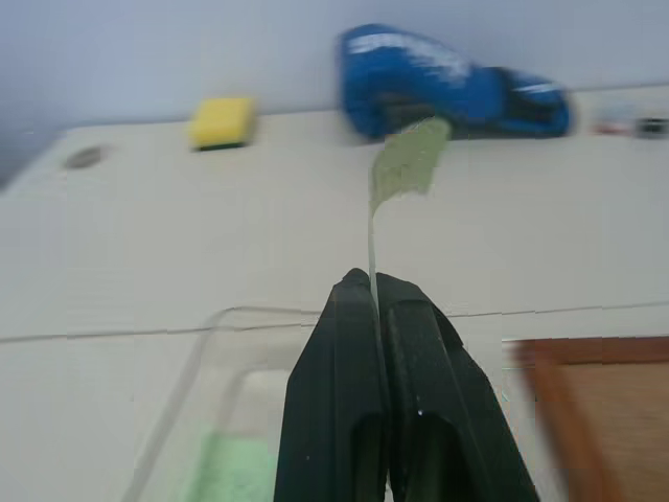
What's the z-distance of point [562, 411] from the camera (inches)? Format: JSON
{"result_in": 8.5}

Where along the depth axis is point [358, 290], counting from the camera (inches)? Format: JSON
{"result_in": 3.3}

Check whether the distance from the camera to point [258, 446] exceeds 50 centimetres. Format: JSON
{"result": false}

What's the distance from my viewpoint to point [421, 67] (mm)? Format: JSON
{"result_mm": 423}

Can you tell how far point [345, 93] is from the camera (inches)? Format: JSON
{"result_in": 17.7}

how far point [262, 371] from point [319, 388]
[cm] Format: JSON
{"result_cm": 20.4}

